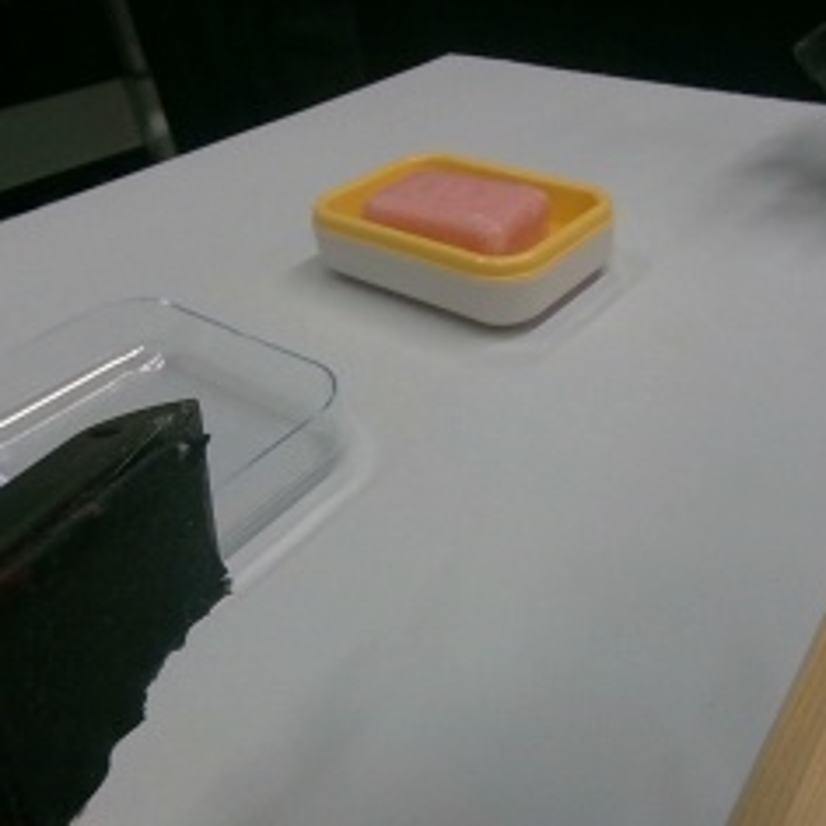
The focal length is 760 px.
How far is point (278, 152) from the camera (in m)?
0.53
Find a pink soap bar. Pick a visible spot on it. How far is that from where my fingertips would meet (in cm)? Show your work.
Where the fingertips would meet: pixel (579, 456), depth ≈ 11.4 cm
Pink soap bar: pixel (474, 211), depth ≈ 33.8 cm
Forward = object depth − fingertip depth = 33.8 − 11.4 = 22.4 cm
Right of the fingertips ≈ -2.8 cm
Down from the fingertips ≈ -9.4 cm
Distance = √(forward² + right² + down²) = √(22.4² + (-2.8)² + (-9.4)²) = 24.5 cm
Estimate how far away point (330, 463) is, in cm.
27.4
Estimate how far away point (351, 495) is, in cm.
26.0
